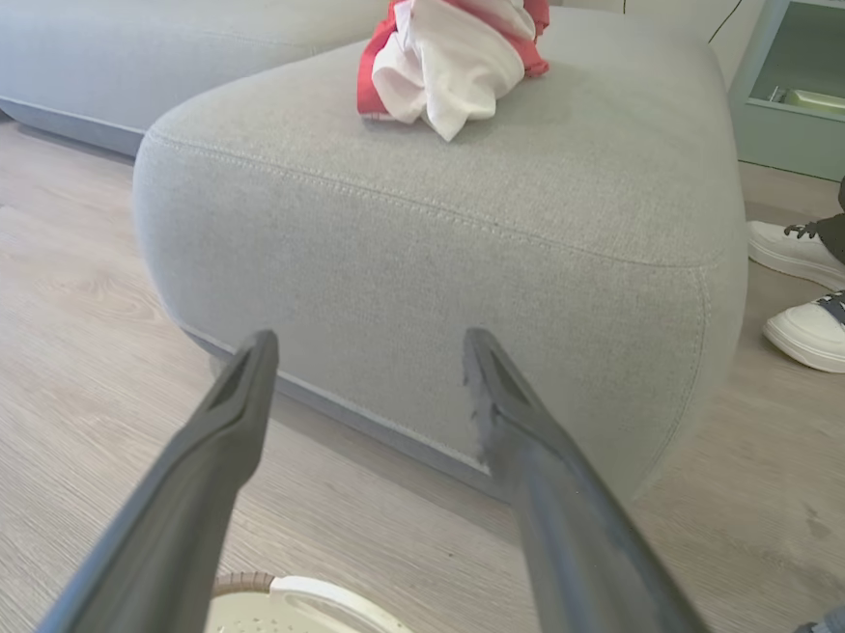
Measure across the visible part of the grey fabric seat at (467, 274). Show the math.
True span ≈ 54.4 cm
Endpoints: (181, 326), (743, 225)
Span in pixels = √((743 - 181)² + (326 - 225)²) = 571 px
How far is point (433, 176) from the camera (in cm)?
34.4
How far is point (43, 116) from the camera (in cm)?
121.4
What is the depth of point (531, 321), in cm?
31.7
